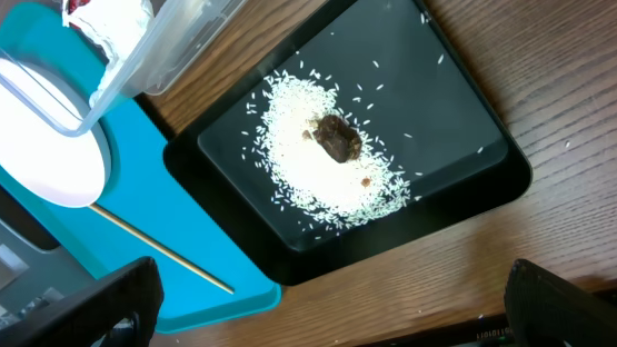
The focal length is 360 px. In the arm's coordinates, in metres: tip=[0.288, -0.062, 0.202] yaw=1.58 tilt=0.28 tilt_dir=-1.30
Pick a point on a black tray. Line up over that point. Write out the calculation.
Black tray: at (370, 26)
Where the gripper would land: (407, 64)
Offset right in the image ≈ -0.029 m
Offset up in the image ≈ 0.027 m
Image right, in the arm's axes = (cos(yaw), sin(yaw)) = (cos(1.58), sin(1.58)) = (-0.009, 1.000)
Image up, in the arm's axes = (-sin(yaw), cos(yaw)) = (-1.000, -0.009)
Move = offset right * image right + offset up * image up = -0.029 * (-0.009, 1.000) + 0.027 * (-1.000, -0.009) = (-0.027, -0.029) m
Goal = tip + move = (0.288, -0.062) + (-0.027, -0.029) = (0.261, -0.091) m
Distance to move = sqrt((-0.027)^2 + (-0.029)^2) = 0.040 m
Lined up before moving (within 0.02 m)? 0.040 >= 0.02, so no
